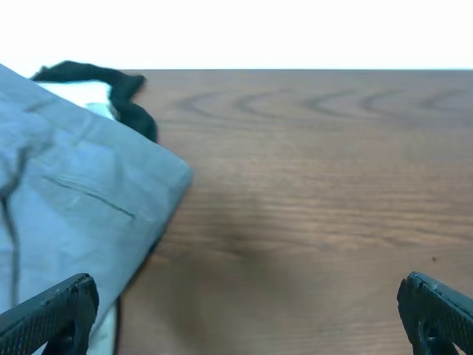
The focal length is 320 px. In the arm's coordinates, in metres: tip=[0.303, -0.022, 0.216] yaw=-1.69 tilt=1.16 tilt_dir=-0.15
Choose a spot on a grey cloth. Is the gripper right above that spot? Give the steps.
Grey cloth: at (57, 188)
Going straight down, the gripper lands: below the image
Gap right in the image ≈ -0.190 m
Gap up in the image ≈ 0.170 m
Image right, in the arm's axes = (cos(yaw), sin(yaw)) = (cos(-1.69), sin(-1.69)) = (-0.119, -0.993)
Image up, in the arm's axes = (-sin(yaw), cos(yaw)) = (0.993, -0.119)
Move = gap right × image right + gap up × image up = -0.190 × (-0.119, -0.993) + 0.170 × (0.993, -0.119) = (0.191, 0.168) m
Target = tip + move = (0.303, -0.022) + (0.191, 0.168) = (0.494, 0.146) m
Length of the move = √(0.191² + 0.168²) = 0.254 m
Lined up (within 0.02 m)? 0.254 ≥ 0.02, so no
